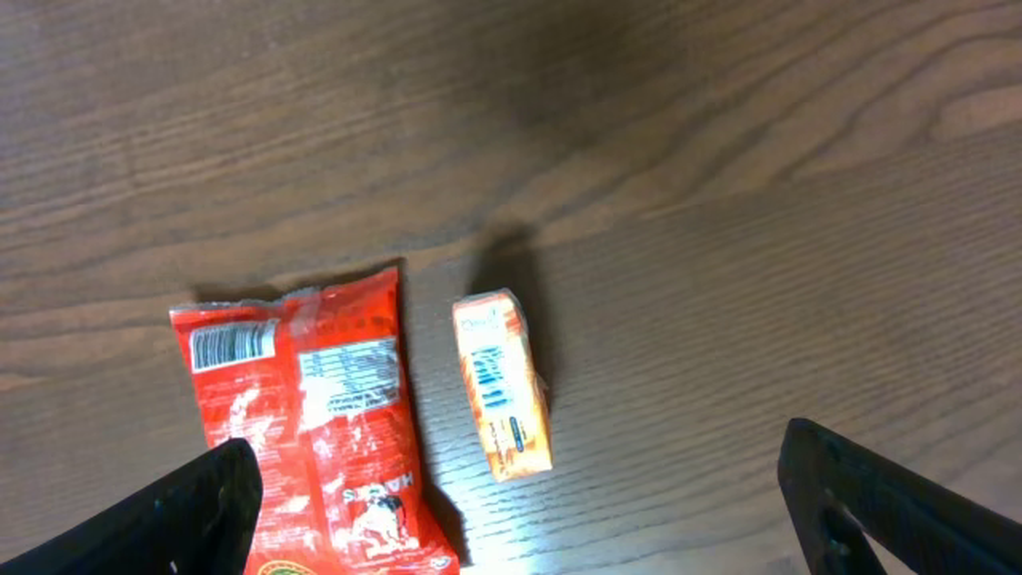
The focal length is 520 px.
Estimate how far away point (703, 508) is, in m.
0.257
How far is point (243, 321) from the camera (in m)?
0.245
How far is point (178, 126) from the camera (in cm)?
26.4
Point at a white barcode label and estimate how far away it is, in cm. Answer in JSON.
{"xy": [229, 344], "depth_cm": 23.5}
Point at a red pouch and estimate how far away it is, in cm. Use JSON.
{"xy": [293, 360], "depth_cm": 23.2}
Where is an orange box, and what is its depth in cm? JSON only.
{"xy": [491, 333], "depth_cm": 20.7}
